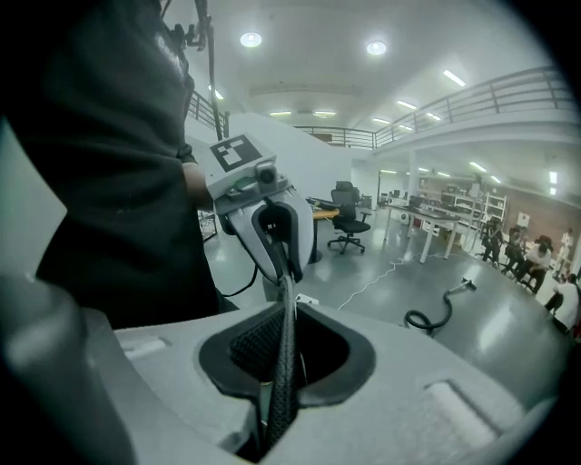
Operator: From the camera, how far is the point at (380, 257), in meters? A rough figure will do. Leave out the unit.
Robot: 1.9
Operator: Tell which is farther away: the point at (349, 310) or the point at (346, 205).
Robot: point at (346, 205)
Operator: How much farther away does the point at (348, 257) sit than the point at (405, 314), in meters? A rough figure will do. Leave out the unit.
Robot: 1.1
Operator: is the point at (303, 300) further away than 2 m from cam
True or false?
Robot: false
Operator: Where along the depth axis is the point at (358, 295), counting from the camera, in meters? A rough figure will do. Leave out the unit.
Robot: 1.2
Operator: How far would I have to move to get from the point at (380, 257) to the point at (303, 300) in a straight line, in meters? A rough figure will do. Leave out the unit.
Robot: 1.5
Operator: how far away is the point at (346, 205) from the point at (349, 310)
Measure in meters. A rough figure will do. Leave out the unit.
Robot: 1.7
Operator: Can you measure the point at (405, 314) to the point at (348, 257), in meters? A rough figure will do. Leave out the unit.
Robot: 1.1
